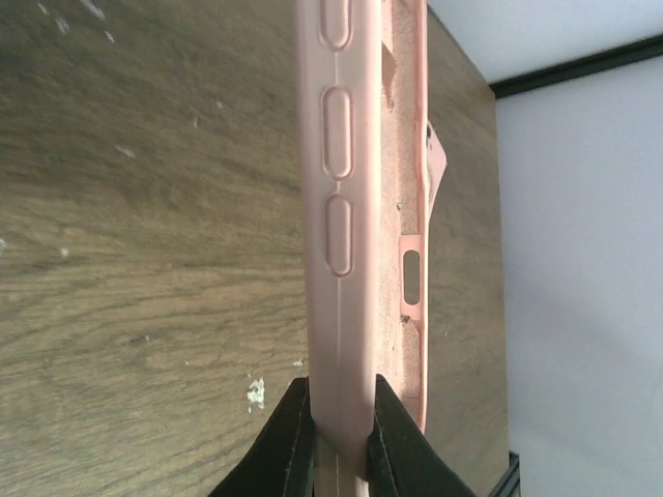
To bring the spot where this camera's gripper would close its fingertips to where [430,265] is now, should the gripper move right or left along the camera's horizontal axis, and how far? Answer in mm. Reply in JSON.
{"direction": "right", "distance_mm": 116}

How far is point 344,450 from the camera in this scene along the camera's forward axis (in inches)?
2.76

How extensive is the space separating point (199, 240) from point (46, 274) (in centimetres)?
8.0

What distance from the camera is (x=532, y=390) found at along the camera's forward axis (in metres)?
0.766

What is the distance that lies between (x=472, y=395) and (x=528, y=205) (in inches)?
15.92

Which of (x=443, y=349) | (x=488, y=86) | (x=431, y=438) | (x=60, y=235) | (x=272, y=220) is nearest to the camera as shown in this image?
(x=60, y=235)

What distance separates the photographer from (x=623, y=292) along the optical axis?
2.286 feet

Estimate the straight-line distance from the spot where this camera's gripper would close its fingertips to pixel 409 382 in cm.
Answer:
5.9

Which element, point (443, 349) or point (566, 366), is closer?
point (443, 349)

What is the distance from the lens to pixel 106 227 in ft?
0.646

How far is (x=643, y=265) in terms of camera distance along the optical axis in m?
0.682

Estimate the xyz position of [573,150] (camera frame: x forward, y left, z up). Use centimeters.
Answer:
(75.9, -44.9, 19.2)

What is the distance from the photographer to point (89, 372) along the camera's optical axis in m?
0.187

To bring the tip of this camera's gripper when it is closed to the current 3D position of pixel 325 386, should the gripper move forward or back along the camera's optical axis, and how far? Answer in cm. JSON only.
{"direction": "back", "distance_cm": 2.8}

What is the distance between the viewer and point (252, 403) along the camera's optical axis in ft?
0.864

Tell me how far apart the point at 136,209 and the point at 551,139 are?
801mm

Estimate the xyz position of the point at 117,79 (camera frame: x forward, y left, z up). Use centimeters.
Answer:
(20.5, 11.2, 8.8)

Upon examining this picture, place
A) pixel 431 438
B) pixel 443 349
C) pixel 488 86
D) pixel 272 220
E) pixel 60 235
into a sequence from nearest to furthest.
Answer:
pixel 60 235 < pixel 272 220 < pixel 431 438 < pixel 443 349 < pixel 488 86

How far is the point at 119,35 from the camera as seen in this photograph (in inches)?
8.16

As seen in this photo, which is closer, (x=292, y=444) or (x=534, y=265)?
(x=292, y=444)

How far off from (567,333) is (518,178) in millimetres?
312

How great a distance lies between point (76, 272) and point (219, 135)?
118 millimetres

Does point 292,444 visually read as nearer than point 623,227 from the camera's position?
Yes

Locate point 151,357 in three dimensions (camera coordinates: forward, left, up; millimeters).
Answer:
(211, 96, -55)

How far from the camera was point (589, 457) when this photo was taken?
70.9cm

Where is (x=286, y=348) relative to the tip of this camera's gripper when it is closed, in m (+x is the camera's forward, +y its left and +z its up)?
(0.197, 0.036, -0.035)

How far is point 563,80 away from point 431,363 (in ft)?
2.069
